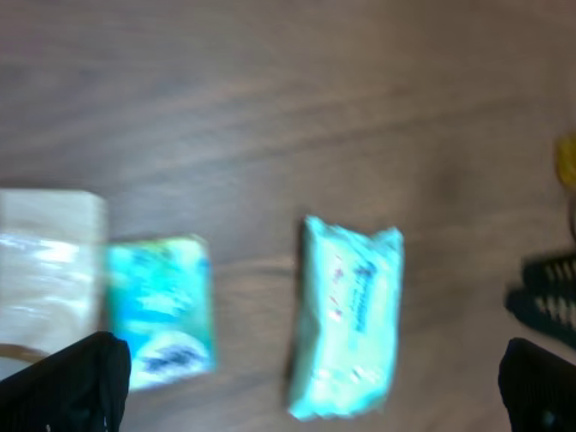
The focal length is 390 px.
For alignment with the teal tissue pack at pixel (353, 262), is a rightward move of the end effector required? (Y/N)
Y
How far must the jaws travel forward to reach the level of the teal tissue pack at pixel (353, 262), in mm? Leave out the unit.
152
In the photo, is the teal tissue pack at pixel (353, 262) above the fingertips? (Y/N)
Y
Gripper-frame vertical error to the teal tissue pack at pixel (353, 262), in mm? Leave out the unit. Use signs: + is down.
71
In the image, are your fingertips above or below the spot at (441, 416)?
above
